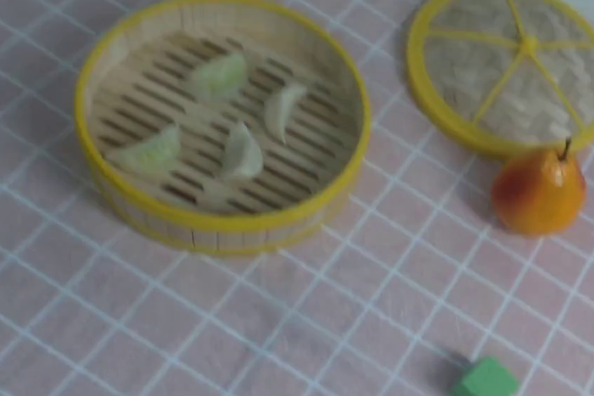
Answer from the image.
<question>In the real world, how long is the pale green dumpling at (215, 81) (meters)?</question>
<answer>0.053</answer>
